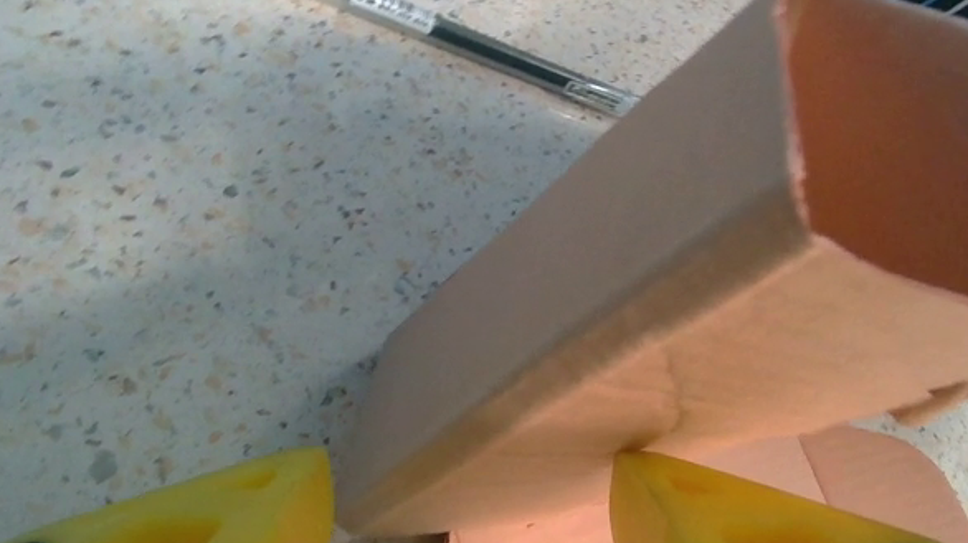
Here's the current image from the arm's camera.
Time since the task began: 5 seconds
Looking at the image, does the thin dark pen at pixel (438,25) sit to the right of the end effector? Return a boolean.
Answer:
false
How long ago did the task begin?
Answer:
The task began 5 seconds ago.
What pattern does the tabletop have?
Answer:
Multicoloured speckles
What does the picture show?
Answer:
Yellow gripper fingers are around a brown cardboard box on a speckled surface, with a pen lying nearby.
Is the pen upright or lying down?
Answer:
Lying down
